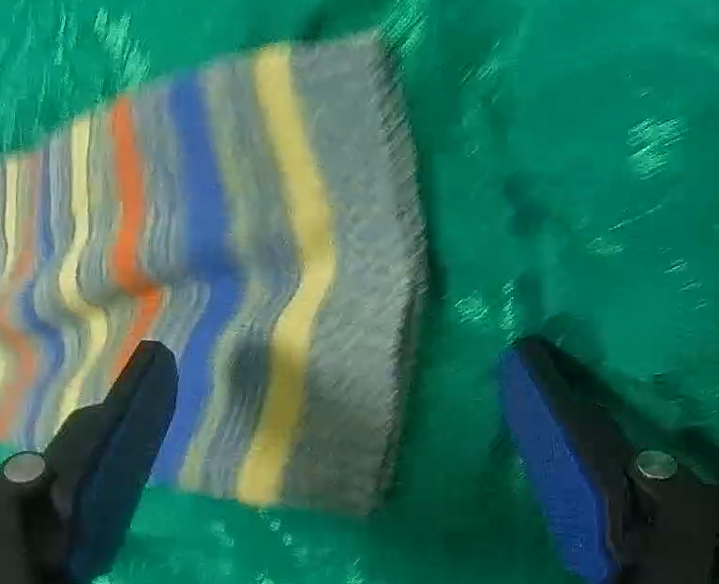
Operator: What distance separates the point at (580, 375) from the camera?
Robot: ~0.107 m
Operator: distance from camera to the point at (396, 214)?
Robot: ~0.128 m
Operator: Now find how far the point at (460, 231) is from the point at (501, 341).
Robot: ~0.025 m
